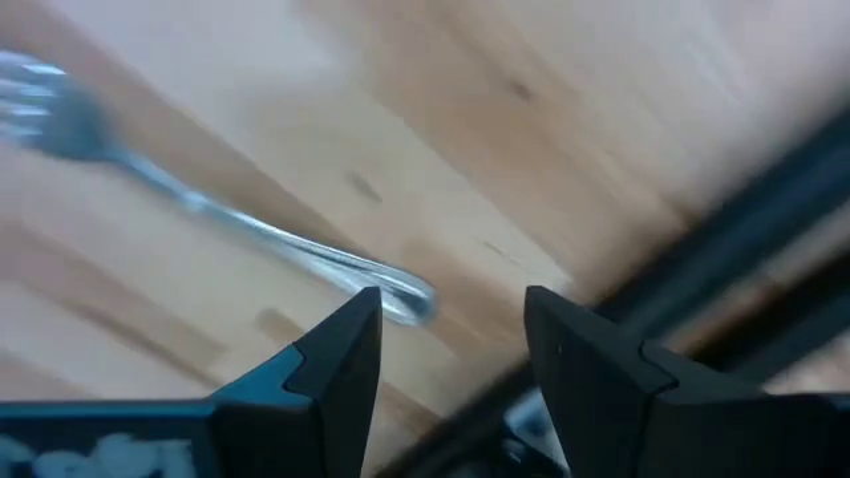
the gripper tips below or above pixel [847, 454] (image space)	above
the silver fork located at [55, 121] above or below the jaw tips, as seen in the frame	above
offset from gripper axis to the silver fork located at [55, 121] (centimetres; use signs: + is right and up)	[-12.7, 4.2]
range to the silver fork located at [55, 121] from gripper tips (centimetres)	14.0
